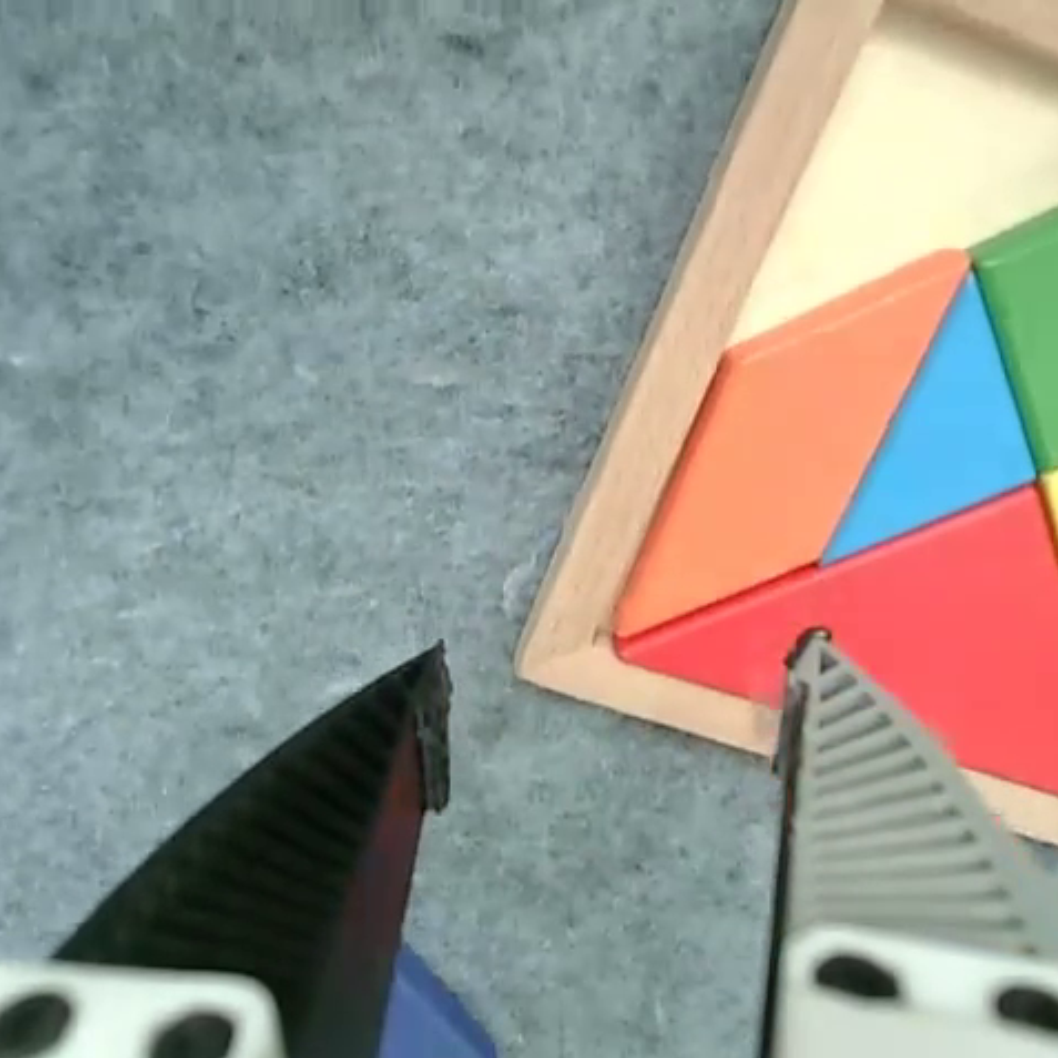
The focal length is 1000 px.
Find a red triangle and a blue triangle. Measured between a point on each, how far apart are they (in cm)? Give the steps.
Red triangle: pixel (954, 611), depth ≈ 15.9 cm
Blue triangle: pixel (954, 449), depth ≈ 14.8 cm
Offset in the image plane ≈ 2.5 cm
Depth offset = 15.9 − 14.8 = 1.1 cm
Total distance = √(offset in the image plane² + depth offset²) = √(2.5² + 1.1²) = 2.7 cm
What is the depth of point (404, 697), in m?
0.117
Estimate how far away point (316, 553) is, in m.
0.168
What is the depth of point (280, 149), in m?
0.143
